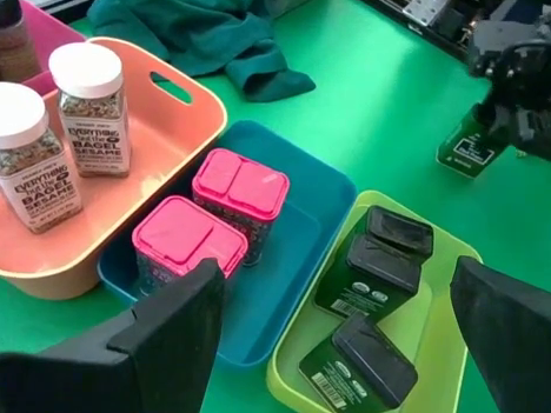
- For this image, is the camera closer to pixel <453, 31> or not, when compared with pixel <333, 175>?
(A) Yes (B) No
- (B) No
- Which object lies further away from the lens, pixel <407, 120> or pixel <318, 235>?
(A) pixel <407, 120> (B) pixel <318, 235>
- (A) pixel <407, 120>
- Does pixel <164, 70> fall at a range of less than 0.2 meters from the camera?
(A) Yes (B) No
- (B) No
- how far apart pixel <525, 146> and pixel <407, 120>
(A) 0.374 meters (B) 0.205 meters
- (B) 0.205 meters
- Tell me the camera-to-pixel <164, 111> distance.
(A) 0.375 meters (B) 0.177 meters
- (A) 0.375 meters
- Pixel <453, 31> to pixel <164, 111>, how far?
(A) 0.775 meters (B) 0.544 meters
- (B) 0.544 meters
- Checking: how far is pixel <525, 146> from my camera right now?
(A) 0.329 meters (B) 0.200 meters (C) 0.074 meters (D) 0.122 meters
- (A) 0.329 meters
